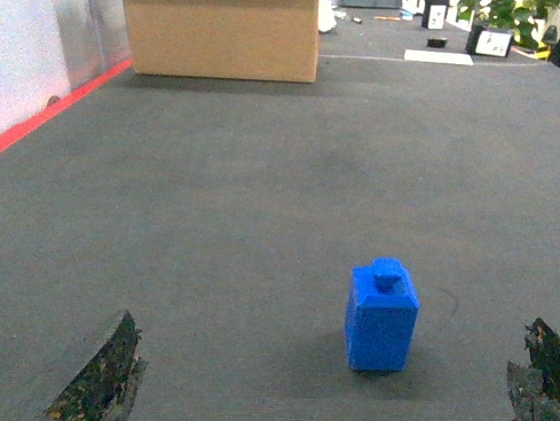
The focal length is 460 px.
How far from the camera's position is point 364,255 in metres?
0.51

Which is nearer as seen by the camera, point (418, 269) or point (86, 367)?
point (86, 367)

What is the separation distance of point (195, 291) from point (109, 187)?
0.28 meters

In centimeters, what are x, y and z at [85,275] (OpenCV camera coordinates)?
(-19.6, 6.7, 47.4)

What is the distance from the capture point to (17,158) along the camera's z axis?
737mm

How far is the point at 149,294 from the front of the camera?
1.472ft

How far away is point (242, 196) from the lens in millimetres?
634

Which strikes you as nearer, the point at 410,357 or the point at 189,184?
the point at 410,357

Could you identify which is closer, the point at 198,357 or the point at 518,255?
the point at 198,357

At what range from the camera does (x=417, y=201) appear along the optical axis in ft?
2.07

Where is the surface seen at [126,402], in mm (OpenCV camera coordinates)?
(-30, 38, 91)

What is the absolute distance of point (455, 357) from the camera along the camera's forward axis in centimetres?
37.9

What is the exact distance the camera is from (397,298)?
1.094ft

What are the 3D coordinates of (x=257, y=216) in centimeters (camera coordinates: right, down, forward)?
(-2.8, 0.8, 58.8)

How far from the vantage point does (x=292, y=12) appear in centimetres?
109.4

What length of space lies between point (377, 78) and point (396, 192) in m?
0.69

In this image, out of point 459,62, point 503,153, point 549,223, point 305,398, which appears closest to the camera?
point 305,398

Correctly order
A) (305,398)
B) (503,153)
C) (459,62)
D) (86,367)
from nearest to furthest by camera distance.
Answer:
(86,367) → (305,398) → (503,153) → (459,62)

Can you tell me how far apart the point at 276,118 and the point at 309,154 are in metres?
0.19

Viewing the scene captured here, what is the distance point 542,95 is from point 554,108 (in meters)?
0.10

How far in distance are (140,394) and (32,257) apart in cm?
23.6

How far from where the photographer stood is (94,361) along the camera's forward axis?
8.4cm

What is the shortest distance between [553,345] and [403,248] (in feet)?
1.47
